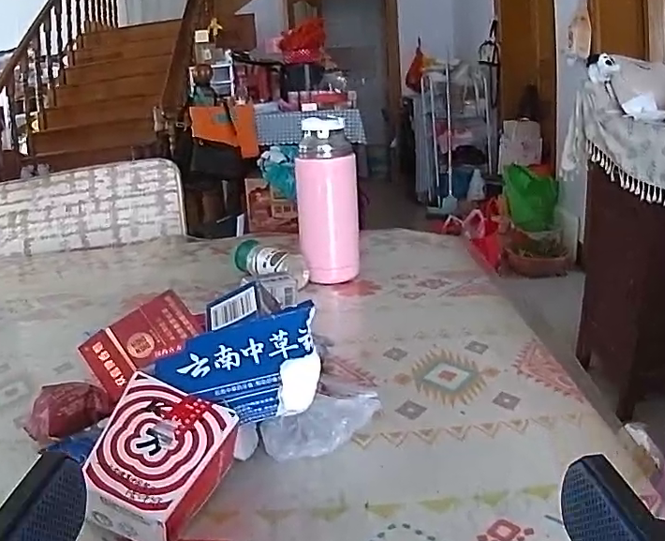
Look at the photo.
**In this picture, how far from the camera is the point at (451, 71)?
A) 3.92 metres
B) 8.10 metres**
A) 3.92 metres

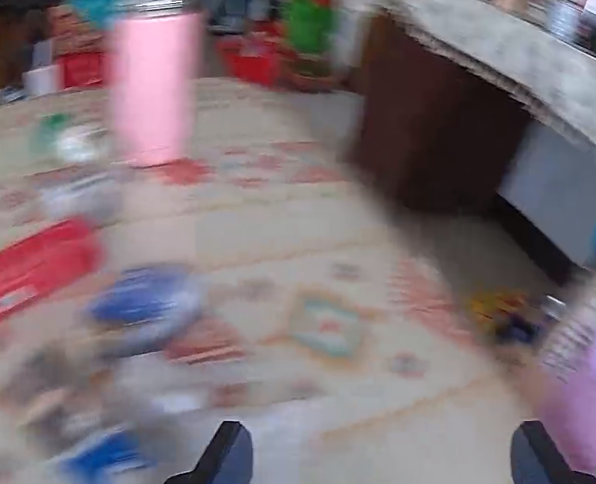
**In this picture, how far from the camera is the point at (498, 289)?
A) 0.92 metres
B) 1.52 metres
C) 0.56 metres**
B) 1.52 metres

